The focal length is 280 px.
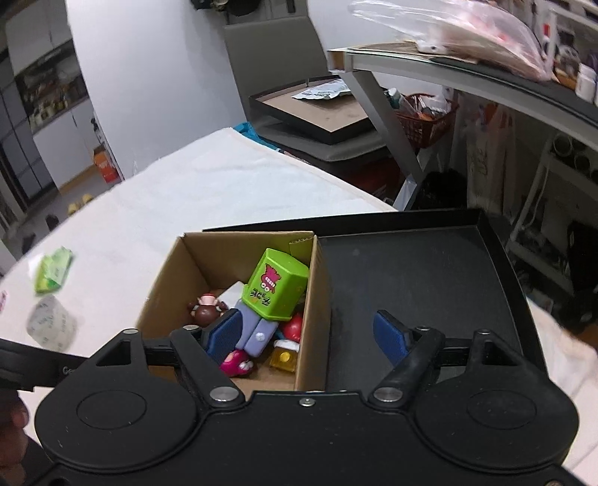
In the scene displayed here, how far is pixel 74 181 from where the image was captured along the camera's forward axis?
1.85 metres

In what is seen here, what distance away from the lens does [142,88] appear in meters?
1.13

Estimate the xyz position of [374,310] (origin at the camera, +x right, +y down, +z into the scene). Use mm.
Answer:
(71, 68, 286)

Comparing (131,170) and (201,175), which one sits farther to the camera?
(131,170)

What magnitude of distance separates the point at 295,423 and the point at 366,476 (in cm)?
1.9

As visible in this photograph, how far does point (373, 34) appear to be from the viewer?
0.68 m

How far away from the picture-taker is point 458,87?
251 mm

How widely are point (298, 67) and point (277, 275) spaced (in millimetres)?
878

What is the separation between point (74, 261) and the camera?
1.388ft

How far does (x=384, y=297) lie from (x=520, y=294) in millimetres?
157

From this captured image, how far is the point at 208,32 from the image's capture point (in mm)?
1158

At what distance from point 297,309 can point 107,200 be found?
624 mm

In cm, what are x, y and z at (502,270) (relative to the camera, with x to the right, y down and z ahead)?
(23.1, 2.9, 27.2)

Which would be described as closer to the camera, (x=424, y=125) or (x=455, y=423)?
(x=455, y=423)

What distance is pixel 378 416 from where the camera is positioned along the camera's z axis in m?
0.05

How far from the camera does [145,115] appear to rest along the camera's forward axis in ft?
4.02

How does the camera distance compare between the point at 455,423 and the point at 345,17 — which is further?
the point at 345,17

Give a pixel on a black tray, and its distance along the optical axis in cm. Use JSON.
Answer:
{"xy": [418, 276], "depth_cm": 30.4}
